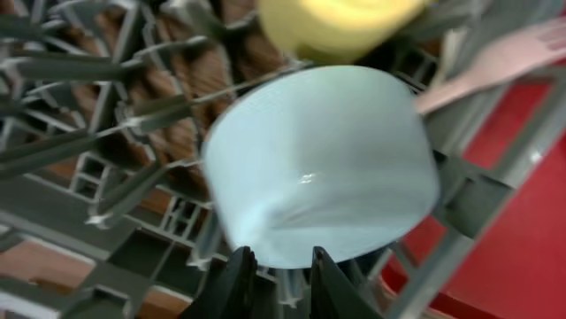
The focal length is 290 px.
Question: Distance and direction, both horizontal and vertical, from the gripper's aim to the yellow cup at (336,21)?
Answer: right: 1.9 centimetres and up: 7.2 centimetres

Question: Relative to the gripper's current aim, how far over and up or down is the pegs at (292,288)?
Answer: right: 0.5 centimetres and down: 5.5 centimetres

Question: teleop check: sideways distance from claw to the white fork at (522,53)?
Answer: right: 11.7 centimetres

Question: Tell me how far the end effector's fingertips are from the pale blue cup at (327,168).
Answer: about 3.8 centimetres

Question: Check the wrist cam and decide if the hand goes up or down to aim at the white fork at (522,53).
Answer: up

